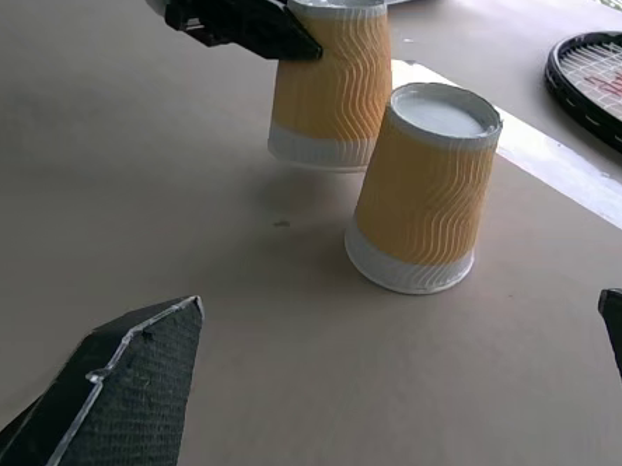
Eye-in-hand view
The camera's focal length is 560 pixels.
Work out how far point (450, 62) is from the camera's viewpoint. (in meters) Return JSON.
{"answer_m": 0.487}
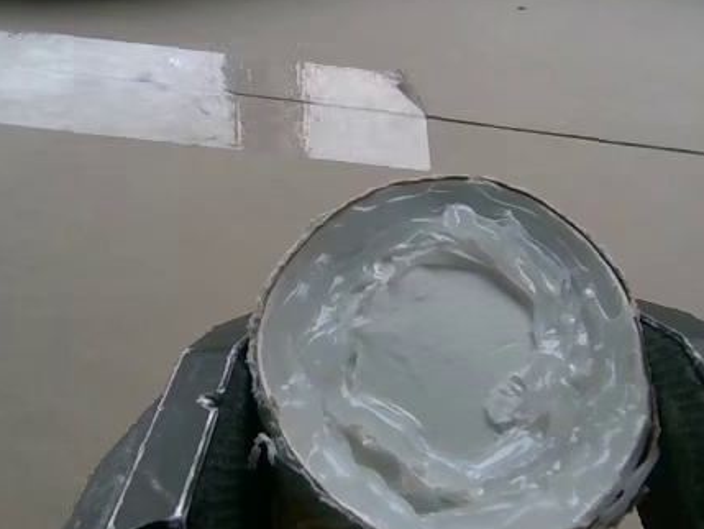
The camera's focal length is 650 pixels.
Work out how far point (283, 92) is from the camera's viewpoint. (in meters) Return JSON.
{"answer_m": 0.225}
